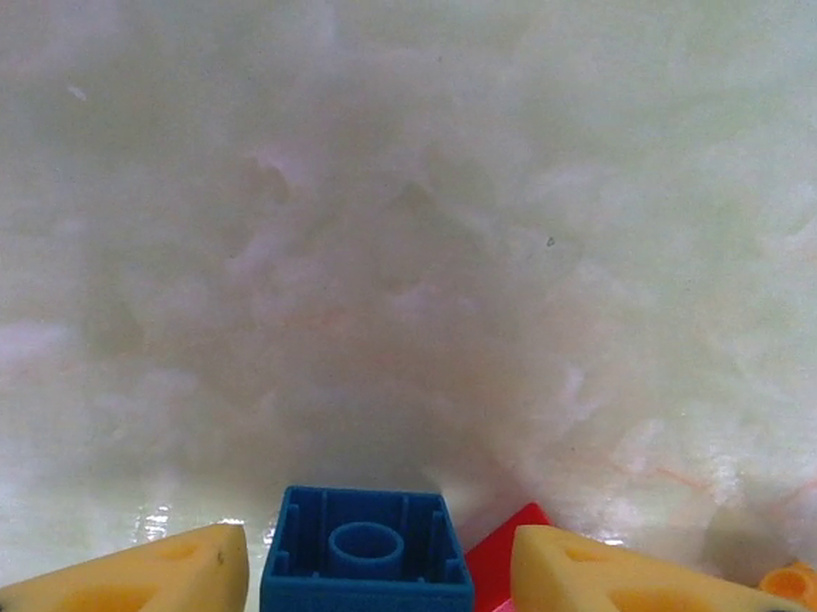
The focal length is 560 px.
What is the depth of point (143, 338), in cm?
10.6
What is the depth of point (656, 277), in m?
0.106
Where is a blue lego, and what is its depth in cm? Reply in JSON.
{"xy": [367, 585], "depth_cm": 8.1}
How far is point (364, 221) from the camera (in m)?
0.103
